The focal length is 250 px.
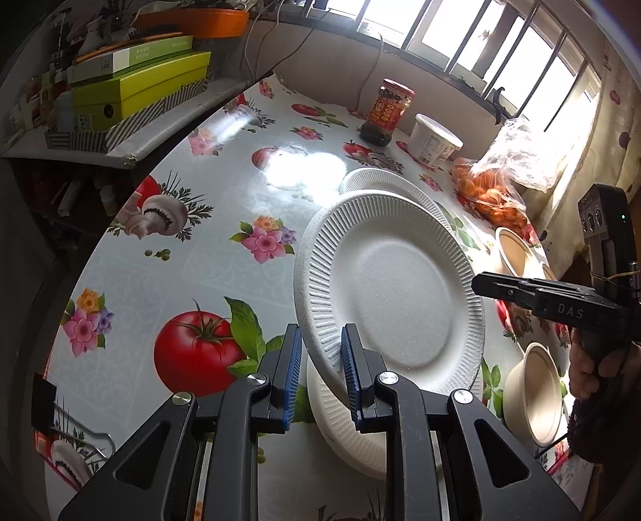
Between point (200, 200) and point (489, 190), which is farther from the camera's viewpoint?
point (489, 190)

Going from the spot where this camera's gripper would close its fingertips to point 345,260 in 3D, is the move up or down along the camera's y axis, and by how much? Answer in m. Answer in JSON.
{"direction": "up", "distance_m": 0.040}

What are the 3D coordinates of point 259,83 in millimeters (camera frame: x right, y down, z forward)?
(-120, -377, 386)

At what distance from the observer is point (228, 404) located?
0.211 ft

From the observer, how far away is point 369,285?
15.8 centimetres

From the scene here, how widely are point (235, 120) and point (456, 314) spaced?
15.61 inches

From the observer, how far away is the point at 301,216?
255 mm

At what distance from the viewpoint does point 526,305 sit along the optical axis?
132 mm

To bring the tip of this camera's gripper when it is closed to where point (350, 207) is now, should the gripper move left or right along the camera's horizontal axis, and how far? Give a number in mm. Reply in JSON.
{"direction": "right", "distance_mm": 21}

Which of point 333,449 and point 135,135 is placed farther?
point 135,135

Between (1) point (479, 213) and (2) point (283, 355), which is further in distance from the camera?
(1) point (479, 213)

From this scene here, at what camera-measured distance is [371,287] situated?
6.22 inches

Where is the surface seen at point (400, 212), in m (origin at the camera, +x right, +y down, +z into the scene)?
(0.065, -0.045, 0.185)

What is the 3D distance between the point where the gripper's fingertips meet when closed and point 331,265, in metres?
0.041

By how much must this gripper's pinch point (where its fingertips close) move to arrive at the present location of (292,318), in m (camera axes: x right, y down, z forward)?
(-0.020, 0.004, 0.058)

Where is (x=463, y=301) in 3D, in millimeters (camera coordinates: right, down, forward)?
(122, 28, 181)

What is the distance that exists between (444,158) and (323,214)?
45.3 centimetres

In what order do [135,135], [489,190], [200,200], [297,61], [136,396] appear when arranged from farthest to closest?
[297,61] → [489,190] → [135,135] → [200,200] → [136,396]

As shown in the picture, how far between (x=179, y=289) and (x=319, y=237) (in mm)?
119

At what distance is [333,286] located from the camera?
142mm

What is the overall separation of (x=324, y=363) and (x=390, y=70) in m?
0.712

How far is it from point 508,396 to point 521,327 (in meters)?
0.151

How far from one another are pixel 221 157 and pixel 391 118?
1.043 feet

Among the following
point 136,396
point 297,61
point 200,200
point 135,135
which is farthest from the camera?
point 297,61

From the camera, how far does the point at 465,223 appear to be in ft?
1.235

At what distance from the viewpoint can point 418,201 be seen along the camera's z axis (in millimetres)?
327

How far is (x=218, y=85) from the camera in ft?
1.497
